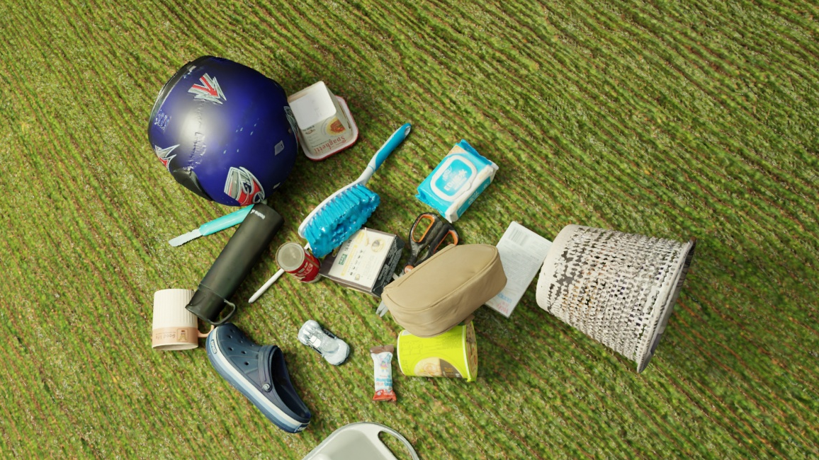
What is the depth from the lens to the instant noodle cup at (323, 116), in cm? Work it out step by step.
Edge pixels: (306, 87), (337, 153)
Physical size parallel to the image plane ≈ 13.9 cm
Size in the image = √((337 − 306)² + (153 − 87)²) = 73 px
Focal length ≈ 650 px
Depth = focal length × physical size ÷ size in the image = 650 × 13.9 ÷ 73 = 123.8 cm
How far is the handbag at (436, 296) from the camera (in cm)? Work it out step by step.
Edge pixels: (395, 321), (498, 252)
Physical size parallel to the image plane ≈ 20.8 cm
Size in the image = √((498 − 395)² + (321 − 252)²) = 124 px
Depth = focal length × physical size ÷ size in the image = 650 × 20.8 ÷ 124 = 109.0 cm
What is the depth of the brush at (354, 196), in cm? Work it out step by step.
Edge pixels: (299, 235), (410, 128)
Physical size parallel to the image plane ≈ 28.8 cm
Size in the image = √((410 − 299)² + (235 − 128)²) = 154 px
Depth = focal length × physical size ÷ size in the image = 650 × 28.8 ÷ 154 = 121.6 cm
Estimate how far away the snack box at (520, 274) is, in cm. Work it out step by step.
Edge pixels: (533, 231), (489, 307)
Physical size parallel to the image plane ≈ 15.6 cm
Size in the image = √((533 − 489)² + (307 − 231)²) = 88 px
Depth = focal length × physical size ÷ size in the image = 650 × 15.6 ÷ 88 = 115.2 cm
